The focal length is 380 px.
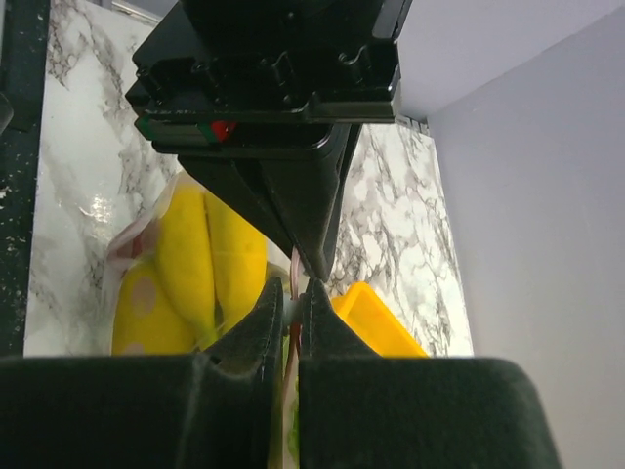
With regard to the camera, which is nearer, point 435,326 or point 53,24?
point 53,24

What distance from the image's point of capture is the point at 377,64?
0.087 m

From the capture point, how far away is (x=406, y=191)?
2.407ft

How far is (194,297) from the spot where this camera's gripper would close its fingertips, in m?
0.110

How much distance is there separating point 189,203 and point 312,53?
181 mm

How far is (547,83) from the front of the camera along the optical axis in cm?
67.7

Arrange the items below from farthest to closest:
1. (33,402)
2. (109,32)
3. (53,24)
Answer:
(109,32) > (53,24) > (33,402)

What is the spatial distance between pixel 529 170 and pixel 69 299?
28.73 inches

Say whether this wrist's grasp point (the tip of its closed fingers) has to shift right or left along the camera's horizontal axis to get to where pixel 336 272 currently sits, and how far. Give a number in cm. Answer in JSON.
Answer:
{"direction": "right", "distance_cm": 3.8}

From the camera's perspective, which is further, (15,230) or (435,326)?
(435,326)

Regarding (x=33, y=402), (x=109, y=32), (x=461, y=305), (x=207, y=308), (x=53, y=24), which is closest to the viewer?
(x=33, y=402)

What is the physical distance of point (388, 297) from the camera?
0.629 meters

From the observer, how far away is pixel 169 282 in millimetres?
240

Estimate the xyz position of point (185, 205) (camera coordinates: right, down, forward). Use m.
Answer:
(-0.084, -0.020, 0.248)

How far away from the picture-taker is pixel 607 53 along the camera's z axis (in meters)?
0.607

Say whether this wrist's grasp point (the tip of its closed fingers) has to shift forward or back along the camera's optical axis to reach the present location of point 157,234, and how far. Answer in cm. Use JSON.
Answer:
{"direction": "forward", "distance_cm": 10.0}

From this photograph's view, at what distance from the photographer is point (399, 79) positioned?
3.49 inches

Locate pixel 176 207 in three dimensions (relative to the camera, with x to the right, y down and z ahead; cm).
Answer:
(-9.0, -1.9, 24.8)

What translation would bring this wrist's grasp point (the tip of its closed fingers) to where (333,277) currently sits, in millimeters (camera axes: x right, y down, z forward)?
(33, 40, 414)

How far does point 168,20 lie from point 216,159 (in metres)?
0.047

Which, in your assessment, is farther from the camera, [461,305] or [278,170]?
[461,305]

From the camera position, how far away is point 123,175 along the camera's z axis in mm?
408

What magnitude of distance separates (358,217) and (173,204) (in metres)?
0.413

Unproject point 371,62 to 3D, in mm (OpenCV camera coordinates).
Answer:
(13, -40, 87)

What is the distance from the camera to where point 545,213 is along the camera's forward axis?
67.0 cm

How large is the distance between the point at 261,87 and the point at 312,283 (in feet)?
0.220

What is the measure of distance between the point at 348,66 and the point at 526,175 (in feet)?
2.386
